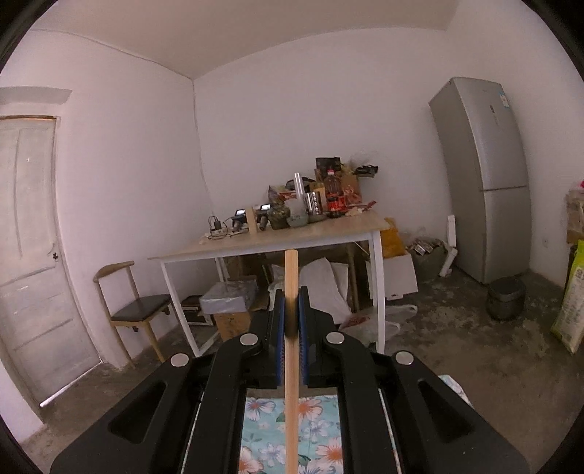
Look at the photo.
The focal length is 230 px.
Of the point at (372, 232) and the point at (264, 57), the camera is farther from the point at (264, 57).
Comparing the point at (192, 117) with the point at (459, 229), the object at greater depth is the point at (192, 117).
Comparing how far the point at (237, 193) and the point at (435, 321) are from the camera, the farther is the point at (237, 193).
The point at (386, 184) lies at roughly 1.86 m from the camera.
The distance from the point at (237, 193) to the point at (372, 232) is 1.80 m.
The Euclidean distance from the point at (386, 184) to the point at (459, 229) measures 0.81 m.
